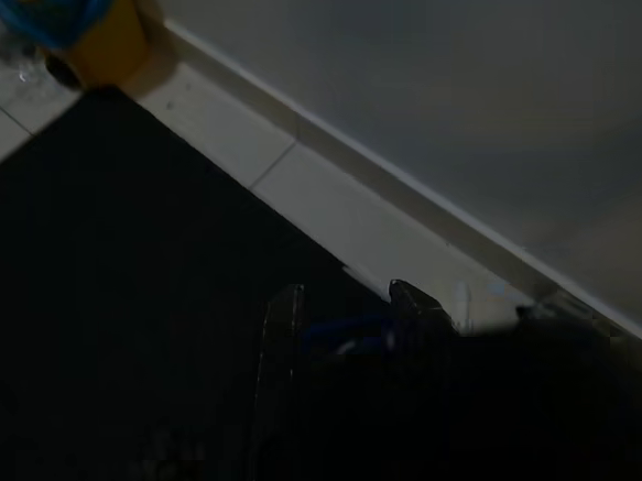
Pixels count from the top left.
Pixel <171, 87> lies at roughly 94.8 cm from the camera.
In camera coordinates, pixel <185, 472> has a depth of 62.2 cm.
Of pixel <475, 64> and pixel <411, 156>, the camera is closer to pixel <475, 64>.
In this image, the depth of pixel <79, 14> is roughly 76.5 cm.
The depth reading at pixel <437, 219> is 78.3 cm.
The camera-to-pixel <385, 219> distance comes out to 83.2 cm.
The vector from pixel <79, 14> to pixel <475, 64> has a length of 67.6 cm.
